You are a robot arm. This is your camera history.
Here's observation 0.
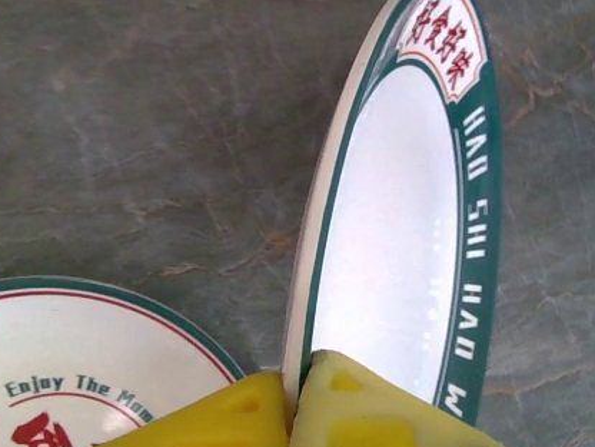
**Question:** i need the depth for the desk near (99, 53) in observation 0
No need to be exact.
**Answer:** 0.21 m

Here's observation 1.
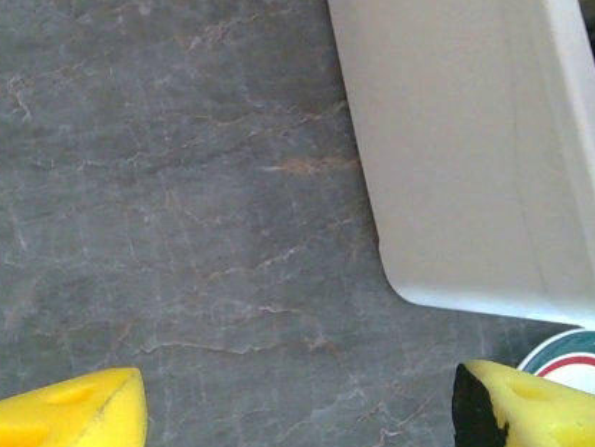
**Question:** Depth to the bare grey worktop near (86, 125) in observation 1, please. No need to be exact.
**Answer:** 0.29 m

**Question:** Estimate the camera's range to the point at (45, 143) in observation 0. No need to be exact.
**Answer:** 0.21 m

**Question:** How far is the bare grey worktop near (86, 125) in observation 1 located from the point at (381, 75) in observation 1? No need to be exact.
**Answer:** 0.16 m

